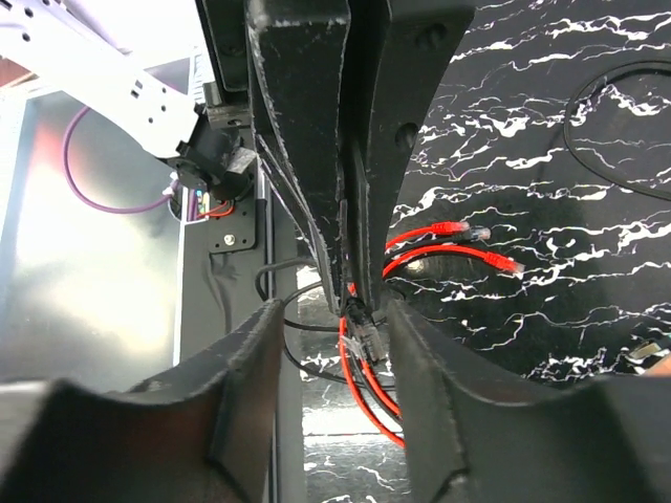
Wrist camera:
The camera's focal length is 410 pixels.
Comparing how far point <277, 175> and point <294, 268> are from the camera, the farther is point <294, 268>.
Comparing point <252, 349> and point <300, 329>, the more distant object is point <300, 329>.
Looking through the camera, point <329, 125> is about 111 mm away.
